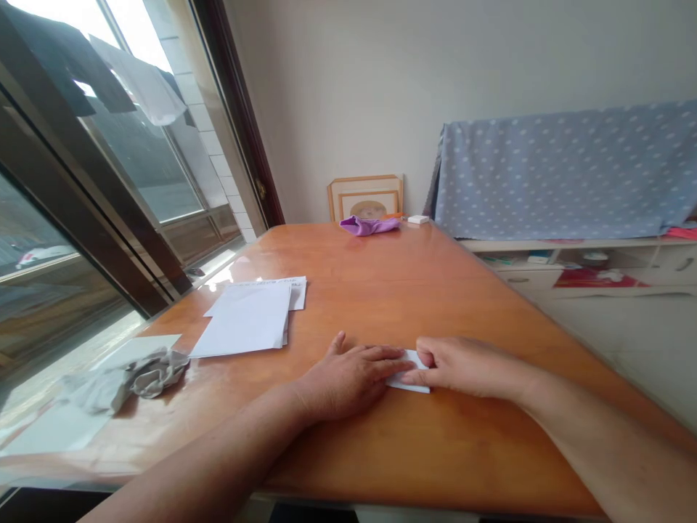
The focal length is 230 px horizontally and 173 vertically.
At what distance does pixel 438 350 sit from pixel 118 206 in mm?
788

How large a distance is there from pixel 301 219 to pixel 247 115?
0.769 metres

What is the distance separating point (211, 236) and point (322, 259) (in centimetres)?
327.1

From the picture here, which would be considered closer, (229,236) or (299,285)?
(299,285)

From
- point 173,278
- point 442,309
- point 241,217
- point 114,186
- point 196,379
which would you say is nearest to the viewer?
point 196,379

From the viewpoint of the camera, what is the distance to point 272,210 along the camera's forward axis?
1382 millimetres

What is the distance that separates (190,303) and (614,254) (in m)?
2.631

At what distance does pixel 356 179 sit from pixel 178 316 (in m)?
1.354

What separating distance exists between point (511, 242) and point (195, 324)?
1.708m

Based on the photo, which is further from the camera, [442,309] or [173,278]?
[173,278]

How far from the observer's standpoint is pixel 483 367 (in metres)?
0.251

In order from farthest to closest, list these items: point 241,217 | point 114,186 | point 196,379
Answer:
point 241,217
point 114,186
point 196,379

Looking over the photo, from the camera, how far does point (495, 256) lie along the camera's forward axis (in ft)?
5.032

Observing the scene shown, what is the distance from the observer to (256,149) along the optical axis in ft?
3.980

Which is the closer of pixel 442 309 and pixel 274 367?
pixel 274 367

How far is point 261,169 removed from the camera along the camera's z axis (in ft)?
4.085

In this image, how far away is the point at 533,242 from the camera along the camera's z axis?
1.460 meters

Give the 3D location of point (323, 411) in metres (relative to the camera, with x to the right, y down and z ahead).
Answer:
(-0.027, 0.214, 0.239)

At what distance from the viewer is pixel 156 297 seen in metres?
0.629

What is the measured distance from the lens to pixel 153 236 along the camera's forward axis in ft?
2.045

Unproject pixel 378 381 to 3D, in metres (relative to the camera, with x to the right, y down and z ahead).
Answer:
(0.037, 0.200, 0.285)

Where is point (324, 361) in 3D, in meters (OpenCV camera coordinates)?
(-0.034, 0.184, 0.312)

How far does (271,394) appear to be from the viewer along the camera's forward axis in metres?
0.246
